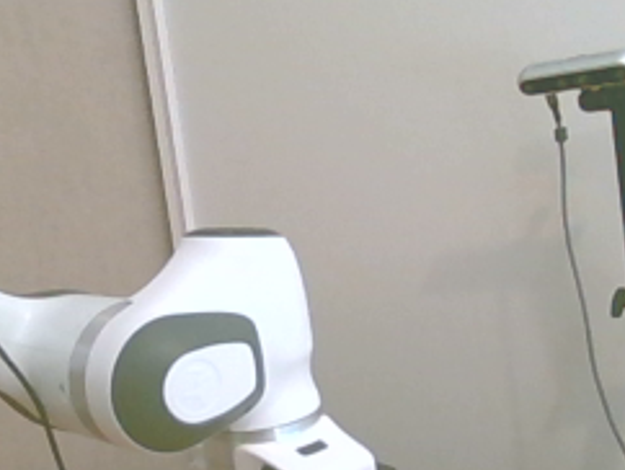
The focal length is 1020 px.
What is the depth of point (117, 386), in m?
0.594
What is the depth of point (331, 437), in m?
0.687
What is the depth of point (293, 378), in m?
0.677
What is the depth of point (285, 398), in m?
0.676
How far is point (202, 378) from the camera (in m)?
0.610
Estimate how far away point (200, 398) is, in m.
0.611
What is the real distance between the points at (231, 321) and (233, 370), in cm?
3.0
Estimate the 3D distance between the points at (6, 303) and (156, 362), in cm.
13.3
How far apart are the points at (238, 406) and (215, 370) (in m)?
0.030
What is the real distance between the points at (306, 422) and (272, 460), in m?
0.039
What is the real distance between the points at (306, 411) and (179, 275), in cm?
12.9
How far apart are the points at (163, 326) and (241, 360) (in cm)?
5.5
